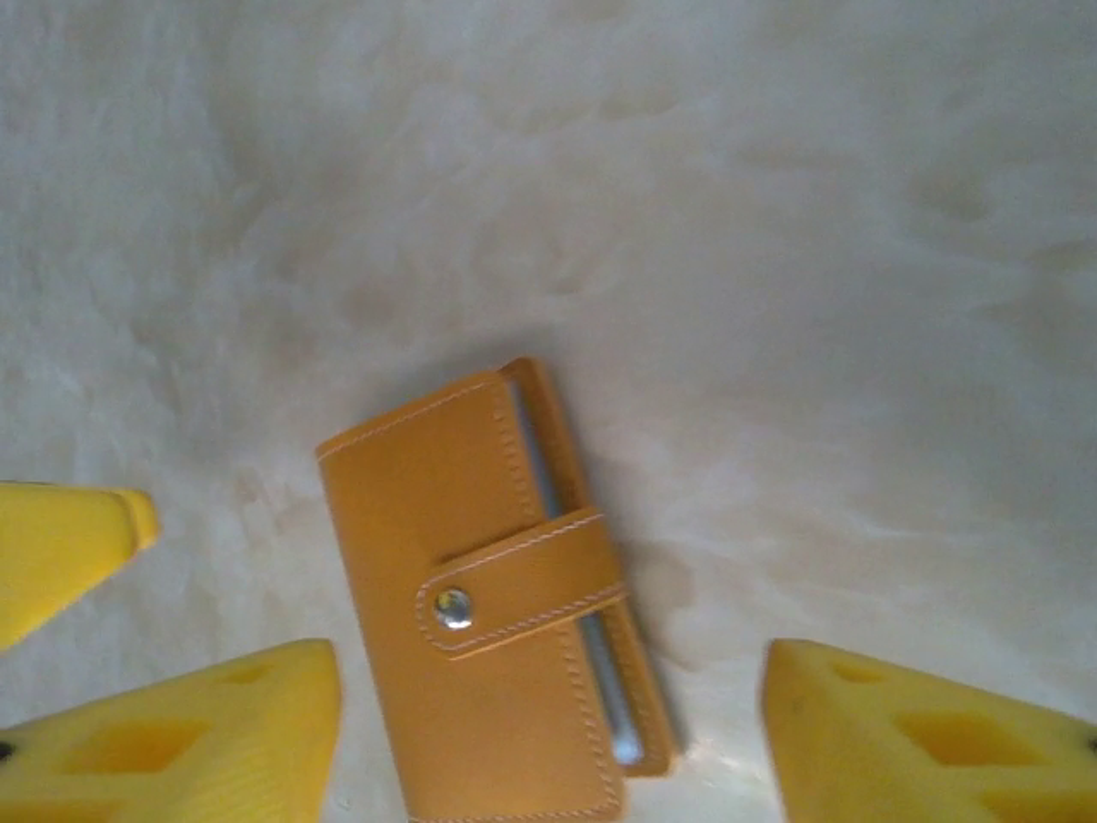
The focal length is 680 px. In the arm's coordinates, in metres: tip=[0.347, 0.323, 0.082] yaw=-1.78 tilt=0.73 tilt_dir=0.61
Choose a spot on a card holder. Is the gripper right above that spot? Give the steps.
Card holder: pixel (472, 600)
Where the gripper would land: (720, 581)
Gap right in the picture: about -0.049 m
Gap up in the picture: about -0.005 m
Picture right, in the arm's axes = (cos(yaw), sin(yaw)) = (cos(-1.78), sin(-1.78)) = (-0.208, -0.978)
Picture up, in the arm's axes = (-sin(yaw), cos(yaw)) = (0.978, -0.208)
Move = gap right * picture right + gap up * picture up = -0.049 * (-0.208, -0.978) + (-0.005) * (0.978, -0.208) = (0.005, 0.049) m
Target = tip + move = (0.347, 0.323) + (0.005, 0.049) = (0.352, 0.372) m
Length of the move = sqrt(0.005^2 + 0.049^2) = 0.049 m
Lined up (within 0.02 m)? 0.049 >= 0.02, so no
